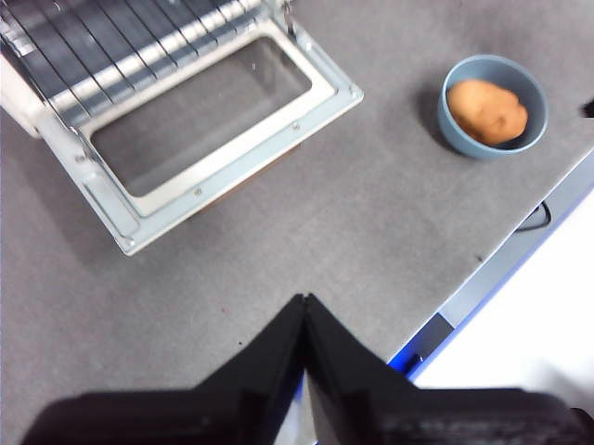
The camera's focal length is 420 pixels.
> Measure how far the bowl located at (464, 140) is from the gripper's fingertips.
Something like 388 mm.
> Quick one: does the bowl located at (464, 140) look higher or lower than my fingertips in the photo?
The bowl located at (464, 140) is higher in the photo.
